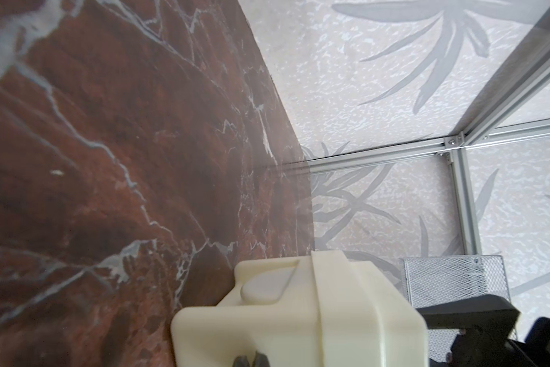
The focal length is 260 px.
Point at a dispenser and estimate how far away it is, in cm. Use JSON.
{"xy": [299, 342], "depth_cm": 9.4}
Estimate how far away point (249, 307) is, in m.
0.108
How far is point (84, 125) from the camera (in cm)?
8.3
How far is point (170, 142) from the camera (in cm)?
12.5
